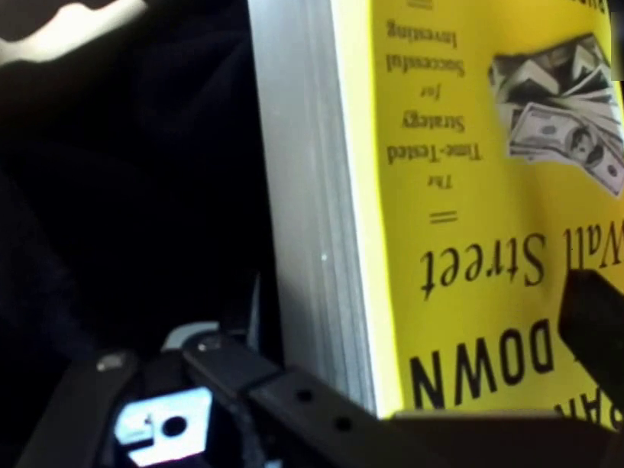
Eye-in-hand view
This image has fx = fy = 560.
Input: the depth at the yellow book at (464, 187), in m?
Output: The yellow book at (464, 187) sits about 0.154 m away.
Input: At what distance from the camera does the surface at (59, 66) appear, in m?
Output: The camera is 0.158 m from the surface at (59, 66).
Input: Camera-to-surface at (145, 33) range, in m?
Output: It's roughly 0.172 m from the lens.
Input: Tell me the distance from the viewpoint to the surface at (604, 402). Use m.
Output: The surface at (604, 402) sits about 0.180 m away.
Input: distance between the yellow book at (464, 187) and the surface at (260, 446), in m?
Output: About 0.092 m.
